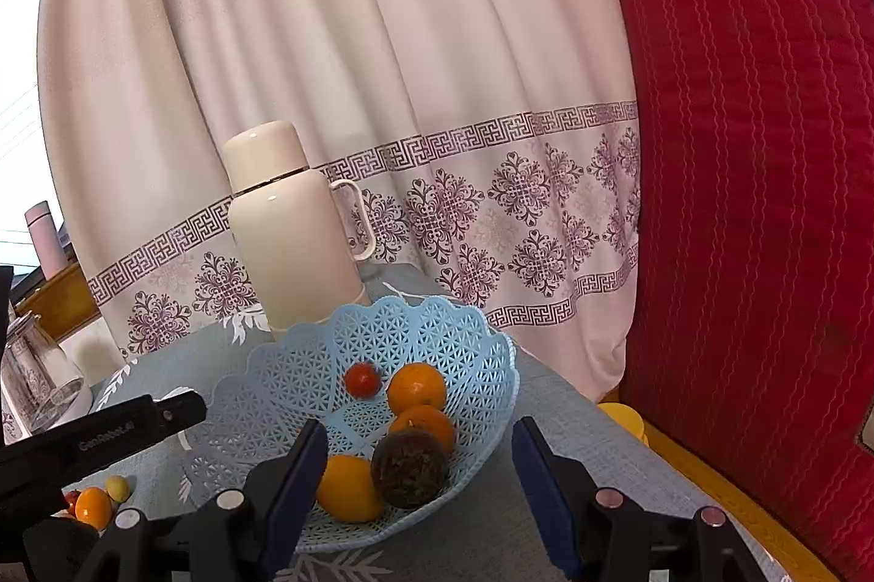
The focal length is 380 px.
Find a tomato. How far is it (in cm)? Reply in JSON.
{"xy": [363, 384], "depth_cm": 27.9}
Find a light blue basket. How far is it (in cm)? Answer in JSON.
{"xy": [292, 381], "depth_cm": 29.1}
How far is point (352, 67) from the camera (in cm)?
50.8
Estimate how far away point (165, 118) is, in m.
0.43
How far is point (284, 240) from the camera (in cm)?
35.3
